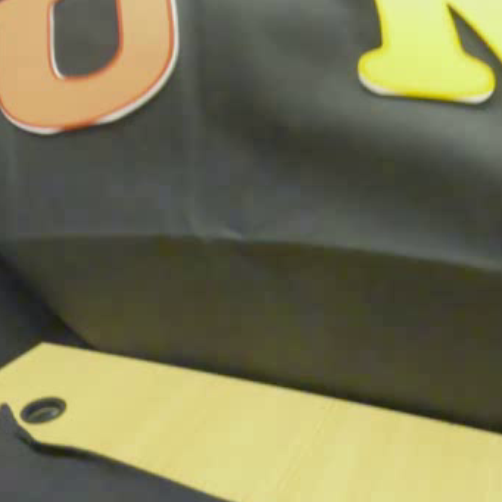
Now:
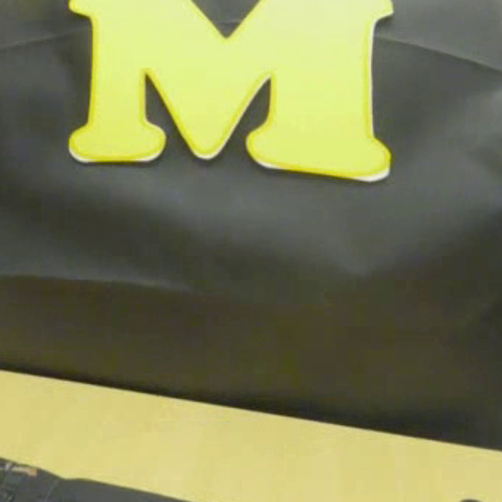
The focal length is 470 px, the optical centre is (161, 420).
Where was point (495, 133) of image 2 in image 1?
out of view
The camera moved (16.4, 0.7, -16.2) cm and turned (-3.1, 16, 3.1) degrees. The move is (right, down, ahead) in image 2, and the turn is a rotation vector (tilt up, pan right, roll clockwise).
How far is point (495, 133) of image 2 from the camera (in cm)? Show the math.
In image 1: out of view, so can't triangulate
Depth by eye ≈ 27.8 cm
